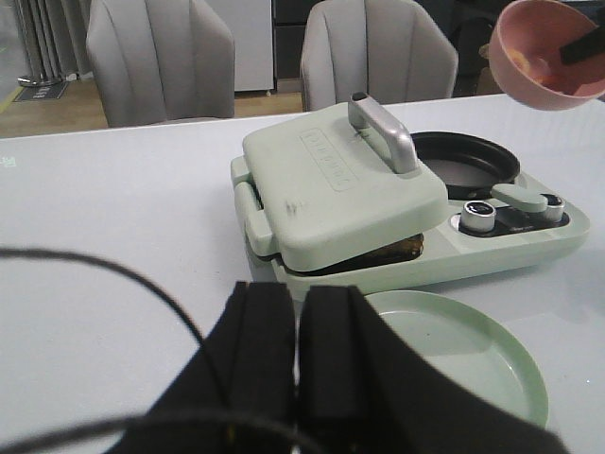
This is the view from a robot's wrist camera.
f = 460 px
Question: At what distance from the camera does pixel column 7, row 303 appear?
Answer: 0.470 metres

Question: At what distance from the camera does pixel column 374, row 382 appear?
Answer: 0.076 metres

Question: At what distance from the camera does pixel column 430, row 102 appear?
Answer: 1.009 metres

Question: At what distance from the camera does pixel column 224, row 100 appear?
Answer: 1.701 metres

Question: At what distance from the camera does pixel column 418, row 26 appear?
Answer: 1.380 metres

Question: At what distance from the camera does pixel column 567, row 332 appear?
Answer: 0.442 metres

